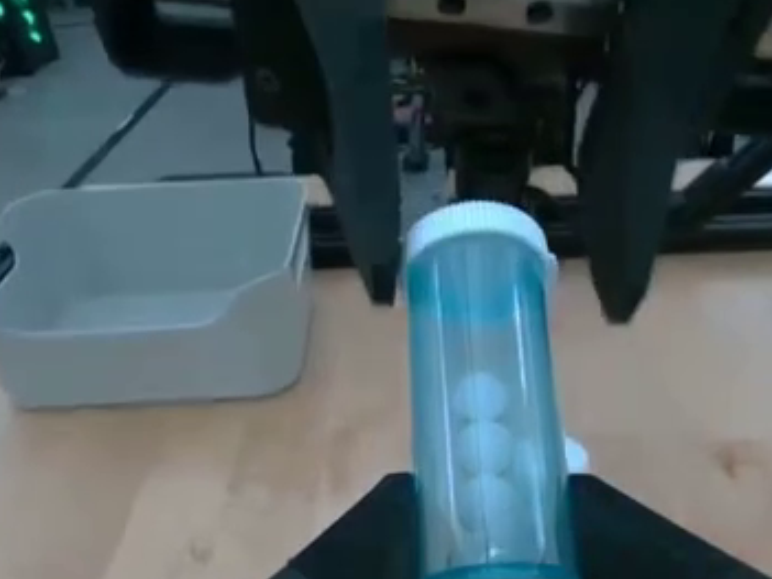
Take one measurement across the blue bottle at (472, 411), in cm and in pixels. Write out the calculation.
Real size ≈ 2.1 cm
Edge pixels: (413, 414), (558, 408)
Size in the image = √((558 - 413)² + (414 - 408)²) = 145 px
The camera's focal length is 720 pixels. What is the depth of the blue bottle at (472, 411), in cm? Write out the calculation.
Depth = focal length · real size / size in the image = 720 · 2.1 / 145 = 10.4 cm
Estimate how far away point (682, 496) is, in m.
0.346
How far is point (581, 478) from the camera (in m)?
0.104
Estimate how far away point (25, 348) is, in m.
0.384
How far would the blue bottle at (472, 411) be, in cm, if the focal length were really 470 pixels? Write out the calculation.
Depth = focal length · real size / size in the image = 470 · 2.1 / 145 = 6.8 cm
